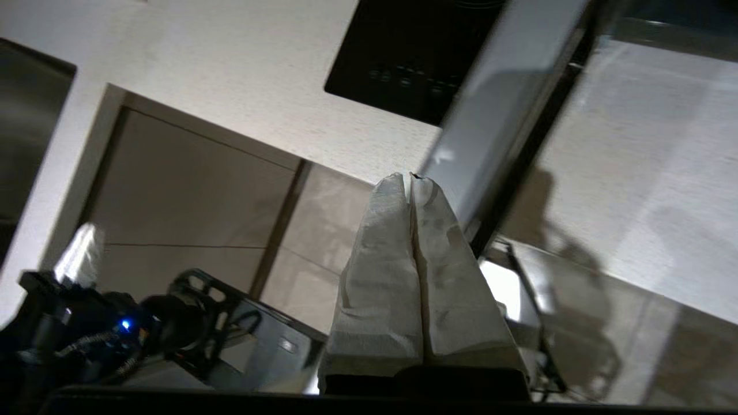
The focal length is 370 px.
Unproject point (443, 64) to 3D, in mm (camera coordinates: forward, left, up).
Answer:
(479, -95, 186)

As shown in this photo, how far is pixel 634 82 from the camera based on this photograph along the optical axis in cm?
39.4

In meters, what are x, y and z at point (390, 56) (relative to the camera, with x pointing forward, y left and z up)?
(0.510, -0.027, 0.209)

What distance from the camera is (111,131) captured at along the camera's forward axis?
0.786 m

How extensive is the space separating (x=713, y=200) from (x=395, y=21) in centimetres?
42.3

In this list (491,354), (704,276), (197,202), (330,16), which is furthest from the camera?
(197,202)

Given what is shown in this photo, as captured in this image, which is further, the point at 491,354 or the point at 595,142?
the point at 595,142

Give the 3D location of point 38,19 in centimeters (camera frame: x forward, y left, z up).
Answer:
(87.3, 79.0, 44.8)

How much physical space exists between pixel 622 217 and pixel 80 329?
23.93 inches

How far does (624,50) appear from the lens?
400 millimetres

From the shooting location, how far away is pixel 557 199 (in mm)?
416

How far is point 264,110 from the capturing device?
59.0cm

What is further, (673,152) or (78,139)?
(78,139)

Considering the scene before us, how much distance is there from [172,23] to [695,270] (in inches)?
34.47

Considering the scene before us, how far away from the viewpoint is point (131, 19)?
2.431 feet

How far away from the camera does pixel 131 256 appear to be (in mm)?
938

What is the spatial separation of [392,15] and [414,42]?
2.17 inches

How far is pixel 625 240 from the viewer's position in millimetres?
387

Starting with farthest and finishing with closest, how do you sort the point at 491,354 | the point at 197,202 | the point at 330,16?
the point at 197,202 → the point at 330,16 → the point at 491,354

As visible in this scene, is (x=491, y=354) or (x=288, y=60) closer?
(x=491, y=354)

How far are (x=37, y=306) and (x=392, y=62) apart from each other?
1.686 ft

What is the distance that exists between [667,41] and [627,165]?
12.8cm

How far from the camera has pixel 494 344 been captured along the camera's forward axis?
7.3 centimetres
